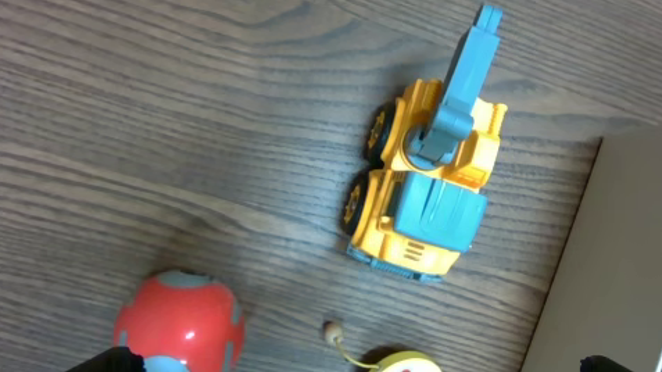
**Question:** What's the depth to point (478, 311)?
[a] 0.46 m
[b] 0.27 m
[c] 0.16 m
**Answer:** b

**Question:** What depth does the camera see point (540, 121) at?
[a] 0.28 m
[b] 1.00 m
[c] 0.53 m
**Answer:** a

**Question:** So how far is point (554, 243) from point (306, 319)?
[a] 0.09 m
[b] 0.05 m
[c] 0.28 m
[d] 0.16 m
**Answer:** d

